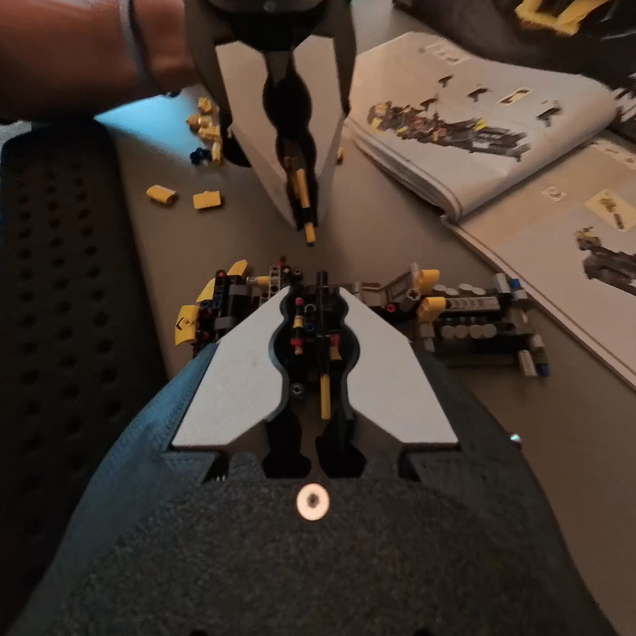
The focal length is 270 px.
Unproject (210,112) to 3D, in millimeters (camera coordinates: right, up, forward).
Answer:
(-123, 235, 305)

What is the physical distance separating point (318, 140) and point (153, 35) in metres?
0.21

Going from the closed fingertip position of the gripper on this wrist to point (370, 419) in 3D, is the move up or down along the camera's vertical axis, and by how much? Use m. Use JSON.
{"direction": "down", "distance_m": 0.041}

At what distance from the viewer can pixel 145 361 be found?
181mm

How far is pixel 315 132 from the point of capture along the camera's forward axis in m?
0.15

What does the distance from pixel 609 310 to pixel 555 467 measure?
0.12 m

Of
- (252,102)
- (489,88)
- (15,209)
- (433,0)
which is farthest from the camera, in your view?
(433,0)

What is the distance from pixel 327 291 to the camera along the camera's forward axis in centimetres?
16.3

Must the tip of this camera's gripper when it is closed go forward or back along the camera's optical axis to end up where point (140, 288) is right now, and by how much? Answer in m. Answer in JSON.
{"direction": "forward", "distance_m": 0.059}

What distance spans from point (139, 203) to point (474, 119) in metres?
0.34

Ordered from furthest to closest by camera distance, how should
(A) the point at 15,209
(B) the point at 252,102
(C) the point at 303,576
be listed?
(A) the point at 15,209, (B) the point at 252,102, (C) the point at 303,576

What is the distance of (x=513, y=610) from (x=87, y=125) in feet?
1.43

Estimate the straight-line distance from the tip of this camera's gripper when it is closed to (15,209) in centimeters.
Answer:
28.3

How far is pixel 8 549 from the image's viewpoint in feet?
0.45

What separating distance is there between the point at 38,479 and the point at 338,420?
6.76 inches

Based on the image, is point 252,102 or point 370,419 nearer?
point 370,419

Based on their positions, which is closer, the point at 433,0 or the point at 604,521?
the point at 604,521

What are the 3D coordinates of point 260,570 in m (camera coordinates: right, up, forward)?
(-0.009, -0.039, 0.042)

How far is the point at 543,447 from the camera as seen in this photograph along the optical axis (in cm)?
16.2

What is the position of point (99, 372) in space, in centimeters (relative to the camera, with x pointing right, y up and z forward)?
(-14.0, -3.5, 17.2)

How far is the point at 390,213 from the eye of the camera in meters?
0.24

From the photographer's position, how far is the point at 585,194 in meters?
0.23

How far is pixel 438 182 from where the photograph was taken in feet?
0.73

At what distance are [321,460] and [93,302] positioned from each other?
19.3cm

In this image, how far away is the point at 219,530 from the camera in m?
0.05

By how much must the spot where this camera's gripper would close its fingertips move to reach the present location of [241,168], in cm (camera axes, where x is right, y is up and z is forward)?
(-7.7, 13.6, 11.7)

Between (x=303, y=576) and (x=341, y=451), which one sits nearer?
(x=303, y=576)
